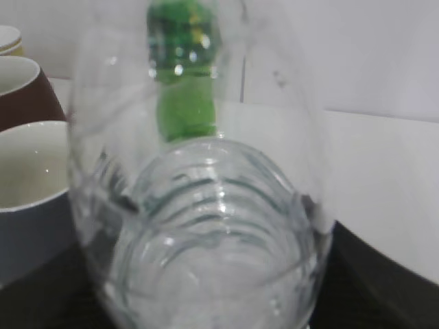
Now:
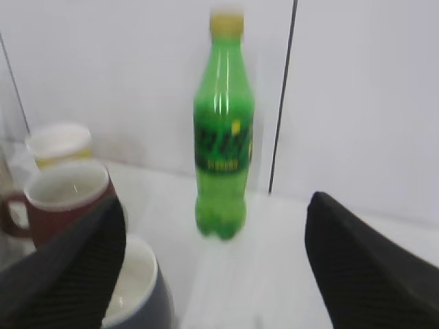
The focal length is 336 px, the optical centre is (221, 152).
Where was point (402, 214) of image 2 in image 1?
[381, 104]
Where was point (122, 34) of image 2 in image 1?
out of view
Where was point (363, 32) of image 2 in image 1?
out of view
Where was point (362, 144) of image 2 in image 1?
[340, 21]
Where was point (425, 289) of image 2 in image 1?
on the gripper
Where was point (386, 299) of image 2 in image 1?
on the gripper
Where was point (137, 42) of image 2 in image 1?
out of view
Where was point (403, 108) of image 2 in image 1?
out of view
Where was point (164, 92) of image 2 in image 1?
out of view
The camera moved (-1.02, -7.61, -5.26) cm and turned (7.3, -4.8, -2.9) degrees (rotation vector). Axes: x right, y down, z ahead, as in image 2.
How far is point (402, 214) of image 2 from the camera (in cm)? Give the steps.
Same point in image 1: (381, 104)
Lens distortion: small
Corrected for the turn = (381, 104) rotated by (-7.3, 4.8, 2.9) degrees = (417, 155)
Shift in y = 155 − 214 = -59 px
Pixels from centre = 155 − 152 = 3 px
Depth = (focal length × move down − pixels from centre × move ahead) / shift = (336 × (-7.61) − 3 × (-5.26)) / (-59) = (-2556.96 − (-15.78)) / (-59) = -2541.18 / (-59) = 43.1 cm
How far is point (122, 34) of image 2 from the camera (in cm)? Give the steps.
Same point in image 1: out of view, so can't triangulate
Estimated depth ≈ 45.6 cm
